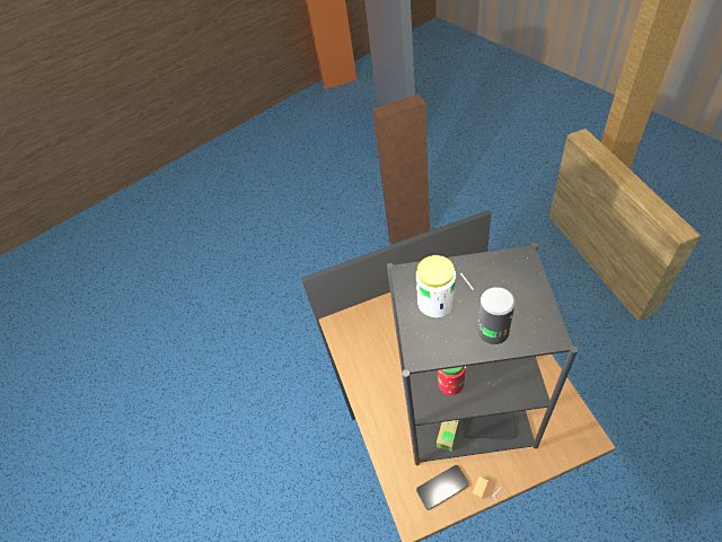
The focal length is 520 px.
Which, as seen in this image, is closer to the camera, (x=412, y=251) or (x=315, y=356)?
(x=412, y=251)

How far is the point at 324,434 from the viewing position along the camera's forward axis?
2.59m

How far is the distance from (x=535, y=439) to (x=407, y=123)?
5.472 ft

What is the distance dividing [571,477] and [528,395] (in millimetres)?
1296

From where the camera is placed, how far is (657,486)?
7.348 ft

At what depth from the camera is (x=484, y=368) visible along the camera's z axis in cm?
136.1

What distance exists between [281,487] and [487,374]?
1512 millimetres

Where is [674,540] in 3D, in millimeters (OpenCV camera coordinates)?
(1304, 1121, 2107)

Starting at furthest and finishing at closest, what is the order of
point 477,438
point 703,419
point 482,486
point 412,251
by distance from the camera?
point 703,419, point 412,251, point 477,438, point 482,486

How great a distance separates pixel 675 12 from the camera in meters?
2.25

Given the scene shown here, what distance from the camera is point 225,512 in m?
2.43

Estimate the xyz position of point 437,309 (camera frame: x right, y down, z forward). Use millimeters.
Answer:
(164, 84, 1112)

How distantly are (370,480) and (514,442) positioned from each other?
1.10 m

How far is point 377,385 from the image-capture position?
169.2 centimetres

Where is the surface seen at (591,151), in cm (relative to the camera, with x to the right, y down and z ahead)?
(120.3, -62.0, 265.7)

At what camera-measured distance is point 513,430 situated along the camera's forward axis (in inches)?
60.10

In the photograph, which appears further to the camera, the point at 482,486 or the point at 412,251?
the point at 412,251

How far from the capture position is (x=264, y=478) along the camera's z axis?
249.9 centimetres

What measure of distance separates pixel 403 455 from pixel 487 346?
619 mm

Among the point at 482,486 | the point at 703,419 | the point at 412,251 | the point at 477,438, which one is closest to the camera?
the point at 482,486

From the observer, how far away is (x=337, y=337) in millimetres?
1825

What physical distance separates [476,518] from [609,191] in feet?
5.58
